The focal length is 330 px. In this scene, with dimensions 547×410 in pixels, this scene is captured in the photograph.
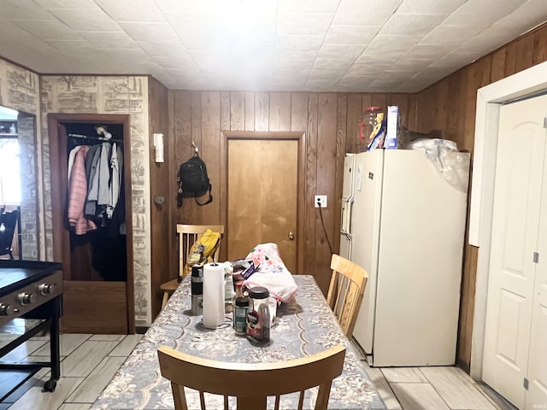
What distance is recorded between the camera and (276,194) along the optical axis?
3.51 m

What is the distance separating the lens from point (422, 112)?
3336 millimetres

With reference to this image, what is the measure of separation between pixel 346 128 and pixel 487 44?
4.73ft

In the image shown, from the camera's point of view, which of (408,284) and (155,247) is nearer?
(408,284)

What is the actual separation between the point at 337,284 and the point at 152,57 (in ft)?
8.74

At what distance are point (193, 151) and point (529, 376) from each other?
3177 millimetres

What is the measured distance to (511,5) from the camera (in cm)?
166

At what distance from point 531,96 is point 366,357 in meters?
2.17

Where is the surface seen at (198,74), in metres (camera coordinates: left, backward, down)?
(0.64, -2.85, -1.11)

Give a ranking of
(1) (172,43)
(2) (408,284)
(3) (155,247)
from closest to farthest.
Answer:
(1) (172,43), (2) (408,284), (3) (155,247)

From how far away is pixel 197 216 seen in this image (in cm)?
347

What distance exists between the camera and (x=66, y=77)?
2.94m

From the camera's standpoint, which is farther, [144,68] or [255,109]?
[255,109]

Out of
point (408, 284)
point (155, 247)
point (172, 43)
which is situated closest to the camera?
point (172, 43)

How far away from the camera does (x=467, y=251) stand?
100 inches

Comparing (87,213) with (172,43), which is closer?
(172,43)

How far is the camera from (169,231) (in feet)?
11.3

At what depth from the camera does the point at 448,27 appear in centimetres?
192

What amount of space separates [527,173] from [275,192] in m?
2.12

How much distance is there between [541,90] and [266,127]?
2.19 meters

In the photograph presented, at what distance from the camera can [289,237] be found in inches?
140

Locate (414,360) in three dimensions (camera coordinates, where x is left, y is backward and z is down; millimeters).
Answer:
(-1111, -2631, 1226)

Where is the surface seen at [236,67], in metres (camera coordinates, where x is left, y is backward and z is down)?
(0.29, -2.63, -1.09)
